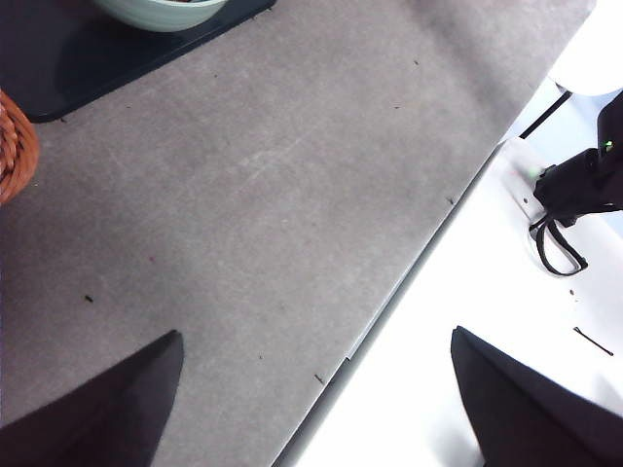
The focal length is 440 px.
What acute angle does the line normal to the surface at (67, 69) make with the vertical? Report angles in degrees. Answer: 1
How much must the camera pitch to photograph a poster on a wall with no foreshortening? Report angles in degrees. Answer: 58
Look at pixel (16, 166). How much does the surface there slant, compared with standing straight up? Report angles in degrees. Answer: 72
